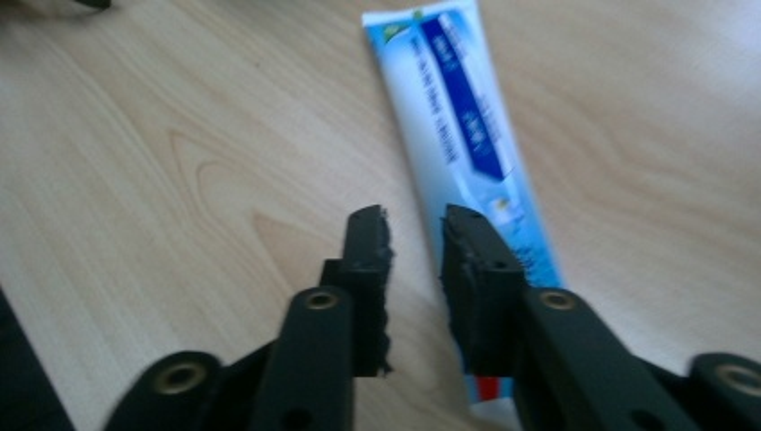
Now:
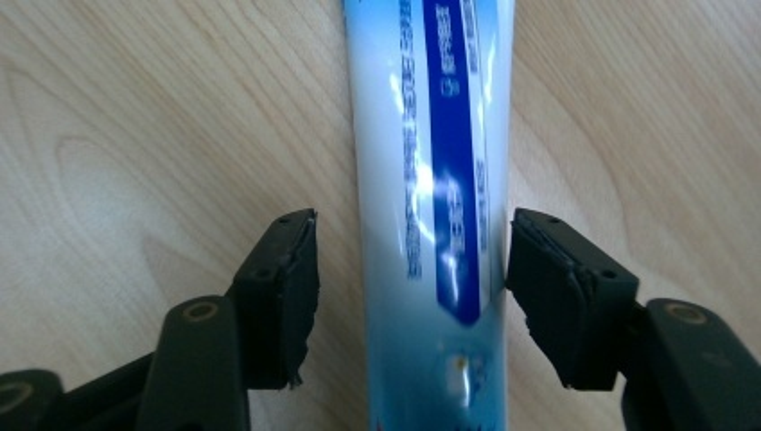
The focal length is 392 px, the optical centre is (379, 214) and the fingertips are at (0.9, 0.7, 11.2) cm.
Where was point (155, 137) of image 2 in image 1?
[260, 152]
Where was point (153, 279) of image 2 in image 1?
[261, 243]
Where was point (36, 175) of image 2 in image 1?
[183, 189]
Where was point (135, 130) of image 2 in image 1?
[248, 151]
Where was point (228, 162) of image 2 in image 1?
[311, 158]
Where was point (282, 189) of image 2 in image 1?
[351, 167]
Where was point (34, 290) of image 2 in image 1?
[177, 265]
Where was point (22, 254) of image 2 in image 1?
[170, 242]
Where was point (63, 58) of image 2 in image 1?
[204, 122]
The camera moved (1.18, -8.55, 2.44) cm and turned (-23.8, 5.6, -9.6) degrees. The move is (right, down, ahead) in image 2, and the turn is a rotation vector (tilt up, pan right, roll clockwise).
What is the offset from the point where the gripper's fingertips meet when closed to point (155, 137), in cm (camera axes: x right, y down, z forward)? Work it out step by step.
Same point in image 1: (260, 152)
Lens distortion: small
With the camera's turn undone = (260, 152) rotated by (23.8, -5.6, 9.6) degrees = (219, -74)
Disparity in y = -74 − 137 = -211 px
Pixels from centre = -74 − 214 = -288 px
Depth = (focal length × move down − pixels from centre × move ahead) / disparity = (392 × (-8.55) − (-288) × 2.44) / (-211) = (-3351.6 − (-702.72)) / (-211) = -2648.88 / (-211) = 12.6 cm
Right of the camera = (x − centre x) × depth / focal length = (155 − 379) × 12.6 / 392 = -7.2 cm
Down from the camera = (y − centre y) × depth / focal length = (137 − 214) × 12.6 / 392 = -2.5 cm
From the fingertips = (right, down, depth) − fingertips = (-7.2, -2.5, 12.6) − (0.9, 0.7, 11.2) = (-8.1, -3.2, 1.4) cm
If I closed now, would that point be between the fingertips? no
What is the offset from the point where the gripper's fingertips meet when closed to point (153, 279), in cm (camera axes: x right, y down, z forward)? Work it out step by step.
Same point in image 1: (261, 243)
Lens distortion: small
With the camera's turn undone = (261, 243) rotated by (23.8, -5.6, 9.6) degrees = (218, 46)
Disparity in y = 46 − 279 = -233 px
Pixels from centre = 46 − 214 = -168 px
Depth = (focal length × move down − pixels from centre × move ahead) / disparity = (392 × (-8.55) − (-168) × 2.44) / (-233) = (-3351.6 − (-409.92)) / (-233) = -2941.68 / (-233) = 12.6 cm
Right of the camera = (x − centre x) × depth / focal length = (153 − 379) × 12.6 / 392 = -7.3 cm
Down from the camera = (y − centre y) × depth / focal length = (279 − 214) × 12.6 / 392 = 2.1 cm
From the fingertips = (right, down, depth) − fingertips = (-7.3, 2.1, 12.6) − (0.9, 0.7, 11.2) = (-8.2, 1.4, 1.4) cm
If I closed now, would that point be between the fingertips? no
